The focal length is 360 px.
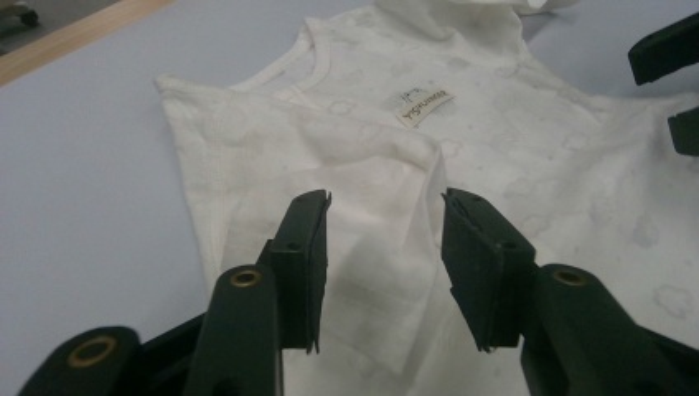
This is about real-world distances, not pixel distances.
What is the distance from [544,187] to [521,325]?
125mm

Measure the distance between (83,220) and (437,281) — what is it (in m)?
0.177

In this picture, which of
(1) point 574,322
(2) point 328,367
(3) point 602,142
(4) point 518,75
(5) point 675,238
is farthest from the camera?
(4) point 518,75

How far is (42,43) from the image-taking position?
1.068 feet

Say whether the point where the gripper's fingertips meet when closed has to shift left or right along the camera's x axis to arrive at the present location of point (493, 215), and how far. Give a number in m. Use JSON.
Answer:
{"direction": "right", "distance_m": 0.025}

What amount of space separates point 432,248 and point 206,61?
0.696 ft

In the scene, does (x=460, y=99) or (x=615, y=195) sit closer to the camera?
(x=615, y=195)

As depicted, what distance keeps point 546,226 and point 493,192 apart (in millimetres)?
28

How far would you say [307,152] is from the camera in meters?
0.196

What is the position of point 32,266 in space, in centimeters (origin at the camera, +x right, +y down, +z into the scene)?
(-14.9, 3.3, 16.6)

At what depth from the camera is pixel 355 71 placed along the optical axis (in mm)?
240

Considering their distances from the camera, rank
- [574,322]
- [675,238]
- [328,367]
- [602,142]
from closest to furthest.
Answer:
[574,322] → [328,367] → [675,238] → [602,142]

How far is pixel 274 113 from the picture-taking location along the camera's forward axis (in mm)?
218

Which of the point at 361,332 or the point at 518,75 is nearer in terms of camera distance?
the point at 361,332

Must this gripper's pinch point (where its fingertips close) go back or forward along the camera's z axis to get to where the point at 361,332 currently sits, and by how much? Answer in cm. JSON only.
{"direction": "forward", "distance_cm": 2.8}

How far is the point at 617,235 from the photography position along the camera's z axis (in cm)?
16.0

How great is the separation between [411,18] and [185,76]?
173 mm

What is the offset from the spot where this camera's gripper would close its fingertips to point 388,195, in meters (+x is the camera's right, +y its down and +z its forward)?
(0.008, -0.007, 0.061)

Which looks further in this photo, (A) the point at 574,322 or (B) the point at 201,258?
(B) the point at 201,258

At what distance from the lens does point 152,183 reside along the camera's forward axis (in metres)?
0.191

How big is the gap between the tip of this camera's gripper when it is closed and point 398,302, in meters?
0.051

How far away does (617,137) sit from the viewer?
19.4 centimetres

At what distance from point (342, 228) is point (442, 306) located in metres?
0.055

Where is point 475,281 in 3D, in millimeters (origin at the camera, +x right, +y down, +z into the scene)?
(29, 19, 81)

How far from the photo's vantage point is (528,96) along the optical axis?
0.219 meters

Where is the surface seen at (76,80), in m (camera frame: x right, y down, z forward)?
(-0.196, -0.084, 0.254)

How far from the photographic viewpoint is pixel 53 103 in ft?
0.786
